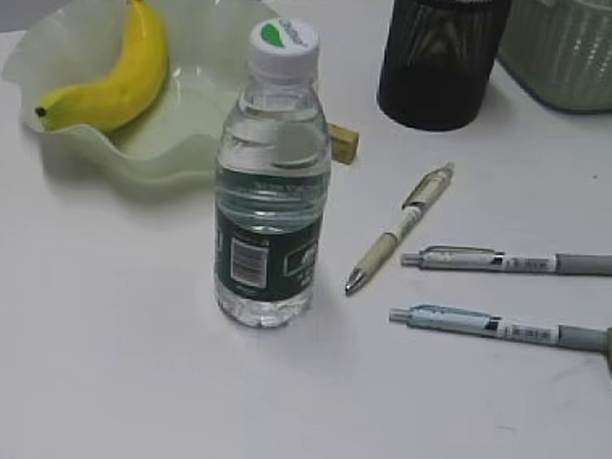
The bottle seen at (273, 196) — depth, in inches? 15.3 in
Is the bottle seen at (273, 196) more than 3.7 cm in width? yes
